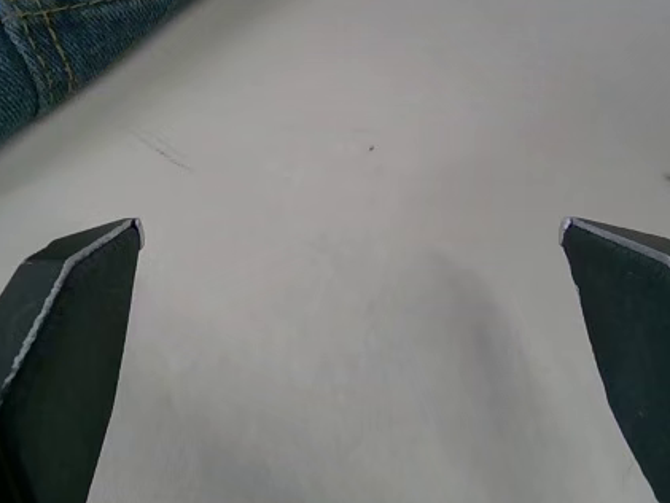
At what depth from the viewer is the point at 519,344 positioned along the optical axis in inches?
5.12

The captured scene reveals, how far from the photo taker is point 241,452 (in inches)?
4.57

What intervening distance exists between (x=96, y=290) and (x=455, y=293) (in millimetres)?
79

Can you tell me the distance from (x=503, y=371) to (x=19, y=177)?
118mm

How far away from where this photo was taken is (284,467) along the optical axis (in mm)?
115

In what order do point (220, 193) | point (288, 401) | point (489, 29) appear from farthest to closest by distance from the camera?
point (489, 29) → point (220, 193) → point (288, 401)

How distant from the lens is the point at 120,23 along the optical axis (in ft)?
0.518

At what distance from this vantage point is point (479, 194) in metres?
0.149

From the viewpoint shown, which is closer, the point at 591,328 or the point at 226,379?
the point at 591,328

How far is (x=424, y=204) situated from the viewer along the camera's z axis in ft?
0.483

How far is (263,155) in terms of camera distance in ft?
0.501

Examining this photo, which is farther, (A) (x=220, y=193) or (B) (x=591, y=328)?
(A) (x=220, y=193)

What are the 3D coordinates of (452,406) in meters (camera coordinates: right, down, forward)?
(0.022, 0.029, 0.123)

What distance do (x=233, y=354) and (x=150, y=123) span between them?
67mm

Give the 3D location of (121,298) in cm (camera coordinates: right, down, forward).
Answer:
(-3.2, 0.7, 9.2)

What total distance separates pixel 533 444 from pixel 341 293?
0.152ft

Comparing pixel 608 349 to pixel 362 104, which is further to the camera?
pixel 362 104

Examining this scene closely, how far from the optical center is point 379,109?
0.162 meters

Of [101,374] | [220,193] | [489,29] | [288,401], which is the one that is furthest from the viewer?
[489,29]

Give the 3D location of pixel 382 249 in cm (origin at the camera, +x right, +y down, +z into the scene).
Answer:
(1.0, -0.1, 14.0)

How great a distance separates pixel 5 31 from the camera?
0.468ft

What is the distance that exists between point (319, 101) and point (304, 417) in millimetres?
83

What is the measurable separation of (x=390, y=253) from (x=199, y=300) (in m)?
0.043
